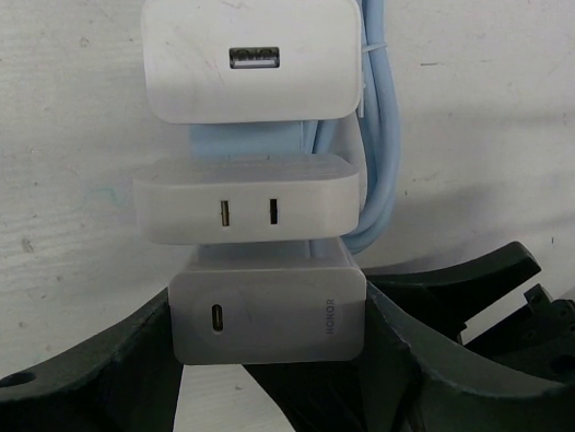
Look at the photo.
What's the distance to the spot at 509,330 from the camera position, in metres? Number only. 0.178
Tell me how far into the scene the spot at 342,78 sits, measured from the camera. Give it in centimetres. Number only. 10.9
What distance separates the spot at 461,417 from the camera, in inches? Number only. 2.1
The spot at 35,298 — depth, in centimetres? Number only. 18.9
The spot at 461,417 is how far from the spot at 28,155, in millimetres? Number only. 183
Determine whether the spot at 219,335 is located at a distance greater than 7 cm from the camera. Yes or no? yes
